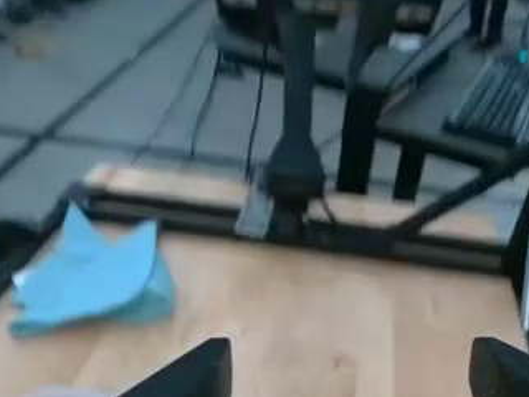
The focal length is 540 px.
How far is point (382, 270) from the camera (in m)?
0.84
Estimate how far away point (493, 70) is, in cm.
132.6
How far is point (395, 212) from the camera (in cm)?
96.8
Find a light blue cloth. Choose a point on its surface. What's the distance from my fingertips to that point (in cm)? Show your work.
Where the fingertips would meet: at (356, 366), depth ≈ 11.0 cm
Light blue cloth: at (101, 278), depth ≈ 73.6 cm
Ahead = object depth - fingertip depth = 73.6 - 11.0 = 62.6 cm
Right of the fingertips ≈ -29.3 cm
Down from the fingertips ≈ -1.1 cm
Straight-line distance = √(ahead² + right² + down²) = √(62.6² + (-29.3)² + (-1.1)²) = 69.1 cm
